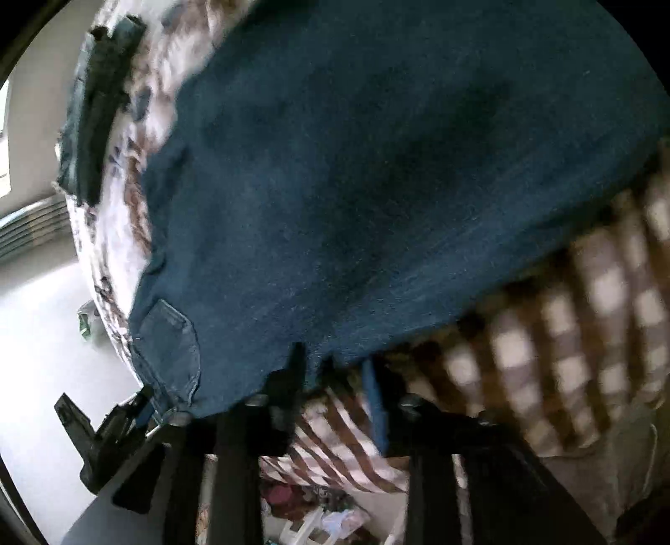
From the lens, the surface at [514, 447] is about 0.048 metres away.
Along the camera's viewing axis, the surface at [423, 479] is 0.045 metres out.
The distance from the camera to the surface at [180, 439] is 0.055 metres.
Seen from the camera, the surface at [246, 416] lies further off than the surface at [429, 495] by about 0.026 metres.
